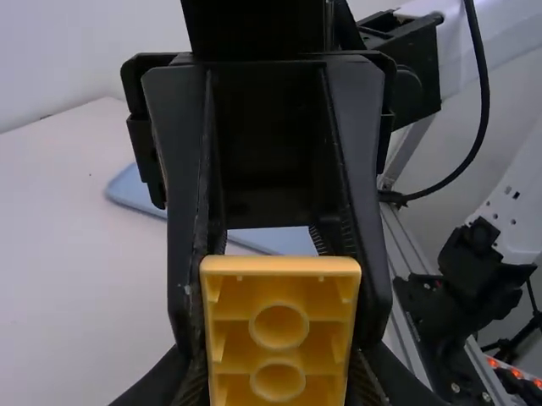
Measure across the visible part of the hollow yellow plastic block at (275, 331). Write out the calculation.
Physical size ~ 3.0 cm
Edge pixels: (206, 331), (353, 331)
Size in the image = 353 - 206 = 147 px
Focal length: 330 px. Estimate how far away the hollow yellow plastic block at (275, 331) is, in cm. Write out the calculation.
Depth = focal length * physical size / size in the image = 330 * 3.0 / 147 = 6.7 cm
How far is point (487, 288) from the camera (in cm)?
37.1
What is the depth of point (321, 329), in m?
0.072
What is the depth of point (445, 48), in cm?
19.9
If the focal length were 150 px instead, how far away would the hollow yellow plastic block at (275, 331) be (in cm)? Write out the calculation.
Depth = focal length * physical size / size in the image = 150 * 3.0 / 147 = 3.1 cm
